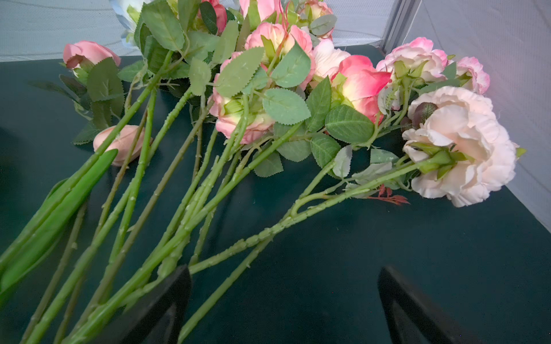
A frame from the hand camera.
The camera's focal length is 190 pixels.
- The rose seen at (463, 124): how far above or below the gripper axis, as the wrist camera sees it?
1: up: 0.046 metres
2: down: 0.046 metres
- 1
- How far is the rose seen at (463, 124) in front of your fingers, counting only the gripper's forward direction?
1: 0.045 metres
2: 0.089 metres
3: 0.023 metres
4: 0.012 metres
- 2
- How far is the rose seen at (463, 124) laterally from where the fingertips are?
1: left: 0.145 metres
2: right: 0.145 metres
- 2
